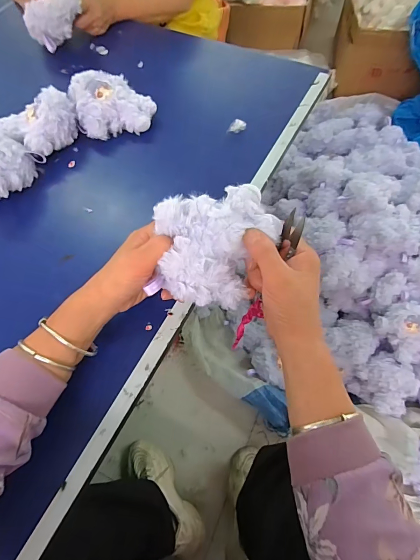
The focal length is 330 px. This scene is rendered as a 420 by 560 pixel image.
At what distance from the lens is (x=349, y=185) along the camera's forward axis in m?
0.850

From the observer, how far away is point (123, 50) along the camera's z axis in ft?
2.211

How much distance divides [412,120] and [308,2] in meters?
0.580

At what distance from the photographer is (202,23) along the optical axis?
86.8 centimetres

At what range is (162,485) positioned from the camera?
2.352 ft

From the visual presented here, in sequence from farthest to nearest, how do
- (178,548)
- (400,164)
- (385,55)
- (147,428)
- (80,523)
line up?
1. (385,55)
2. (400,164)
3. (147,428)
4. (178,548)
5. (80,523)

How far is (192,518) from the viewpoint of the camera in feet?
2.309

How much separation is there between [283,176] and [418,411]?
0.729m

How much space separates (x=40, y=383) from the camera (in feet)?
1.067

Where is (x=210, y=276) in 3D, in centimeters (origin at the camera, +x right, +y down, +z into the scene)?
(0.0, -0.3, 32.9)

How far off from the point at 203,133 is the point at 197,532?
78.5cm

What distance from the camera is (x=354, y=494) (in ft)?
0.895

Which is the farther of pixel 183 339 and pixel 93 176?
pixel 183 339

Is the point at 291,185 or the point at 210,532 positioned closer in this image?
the point at 210,532

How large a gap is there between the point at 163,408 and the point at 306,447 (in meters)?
0.622

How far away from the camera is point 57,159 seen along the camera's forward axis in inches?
20.57

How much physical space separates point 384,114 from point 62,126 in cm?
108.9

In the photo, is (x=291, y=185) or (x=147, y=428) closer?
(x=147, y=428)

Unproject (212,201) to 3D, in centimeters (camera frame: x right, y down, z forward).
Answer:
(0.2, -7.8, 33.2)

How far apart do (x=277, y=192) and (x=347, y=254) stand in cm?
34.2

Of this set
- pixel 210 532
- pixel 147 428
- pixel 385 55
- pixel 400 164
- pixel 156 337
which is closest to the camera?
pixel 156 337

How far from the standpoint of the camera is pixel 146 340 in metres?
0.395

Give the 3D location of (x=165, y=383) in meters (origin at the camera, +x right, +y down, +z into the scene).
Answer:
(-0.121, 0.279, 0.888)
